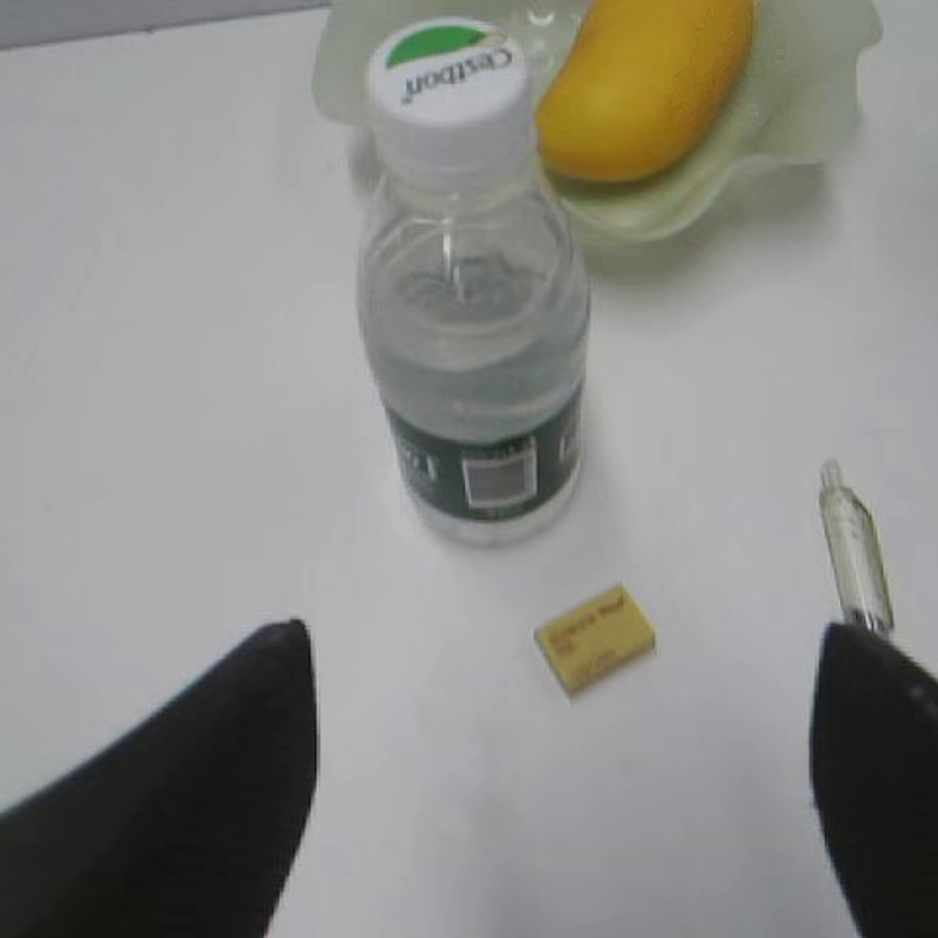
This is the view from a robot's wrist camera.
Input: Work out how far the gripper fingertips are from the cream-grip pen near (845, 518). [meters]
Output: 0.211
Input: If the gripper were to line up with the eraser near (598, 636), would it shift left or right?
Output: right
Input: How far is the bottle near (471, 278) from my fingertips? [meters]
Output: 0.114
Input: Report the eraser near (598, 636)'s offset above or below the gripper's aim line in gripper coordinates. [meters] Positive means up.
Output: -0.087
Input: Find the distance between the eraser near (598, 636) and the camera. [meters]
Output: 0.288
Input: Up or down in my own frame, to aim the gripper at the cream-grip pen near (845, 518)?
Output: down
